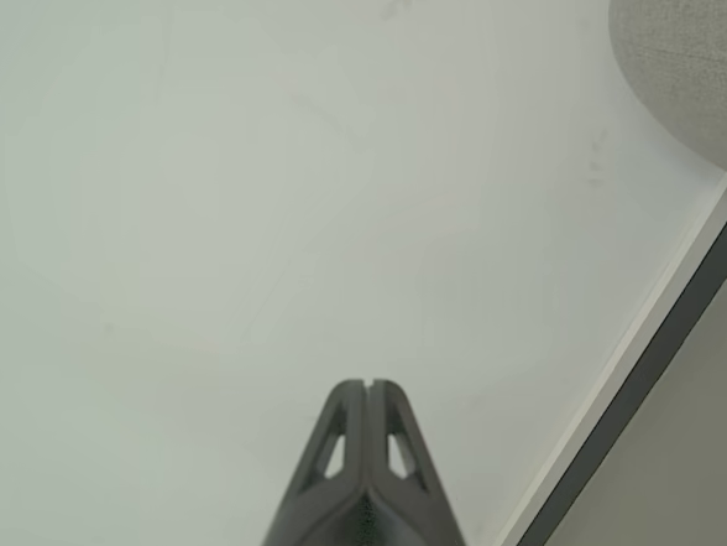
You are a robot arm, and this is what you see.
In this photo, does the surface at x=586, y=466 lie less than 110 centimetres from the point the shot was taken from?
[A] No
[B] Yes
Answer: B
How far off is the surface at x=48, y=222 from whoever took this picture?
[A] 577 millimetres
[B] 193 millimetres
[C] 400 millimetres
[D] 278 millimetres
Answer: A
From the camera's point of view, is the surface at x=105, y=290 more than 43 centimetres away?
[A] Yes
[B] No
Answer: A
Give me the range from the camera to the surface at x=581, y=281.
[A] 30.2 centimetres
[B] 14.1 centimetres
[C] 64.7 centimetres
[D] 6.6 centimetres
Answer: C
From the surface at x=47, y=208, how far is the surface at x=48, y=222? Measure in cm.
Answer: 1.3 centimetres
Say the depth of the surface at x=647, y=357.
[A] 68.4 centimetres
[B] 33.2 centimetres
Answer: A
